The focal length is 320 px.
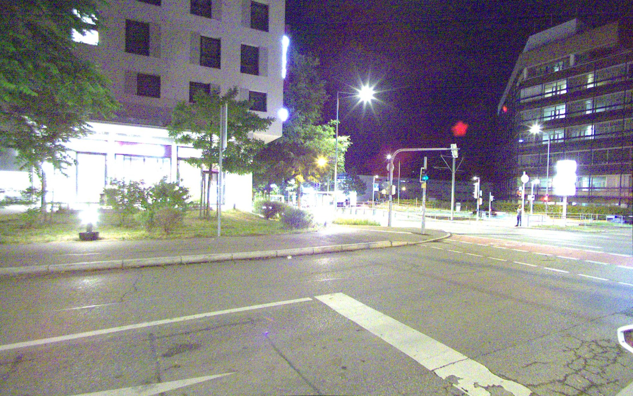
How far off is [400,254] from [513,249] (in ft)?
13.6

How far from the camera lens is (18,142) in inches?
326

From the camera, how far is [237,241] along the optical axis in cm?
862

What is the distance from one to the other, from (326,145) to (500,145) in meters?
63.3

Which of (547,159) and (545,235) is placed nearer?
(545,235)

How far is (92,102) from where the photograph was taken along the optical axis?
859 cm

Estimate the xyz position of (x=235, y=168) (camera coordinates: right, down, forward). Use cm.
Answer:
(-397, -146, 1552)

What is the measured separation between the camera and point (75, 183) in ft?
57.8

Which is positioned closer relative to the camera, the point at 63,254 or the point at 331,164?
the point at 63,254

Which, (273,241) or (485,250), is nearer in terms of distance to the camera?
(273,241)

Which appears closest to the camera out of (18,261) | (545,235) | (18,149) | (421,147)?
(18,261)

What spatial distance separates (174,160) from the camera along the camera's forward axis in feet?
64.5

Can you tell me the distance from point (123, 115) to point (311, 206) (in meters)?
10.4

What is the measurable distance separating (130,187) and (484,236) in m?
14.1

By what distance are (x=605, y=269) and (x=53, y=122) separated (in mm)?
15077

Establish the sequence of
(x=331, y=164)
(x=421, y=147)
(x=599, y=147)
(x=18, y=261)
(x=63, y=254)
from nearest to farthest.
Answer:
1. (x=18, y=261)
2. (x=63, y=254)
3. (x=421, y=147)
4. (x=331, y=164)
5. (x=599, y=147)

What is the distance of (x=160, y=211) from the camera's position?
9.37 metres

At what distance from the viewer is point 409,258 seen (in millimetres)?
8058

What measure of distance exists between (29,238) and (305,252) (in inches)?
251

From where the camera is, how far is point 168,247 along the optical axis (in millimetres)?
7460

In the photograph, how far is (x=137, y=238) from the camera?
8365 millimetres

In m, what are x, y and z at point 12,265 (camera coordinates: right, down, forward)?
(-5.11, 1.05, 5.41)

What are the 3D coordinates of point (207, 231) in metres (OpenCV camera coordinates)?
(-3.33, 0.90, 9.69)
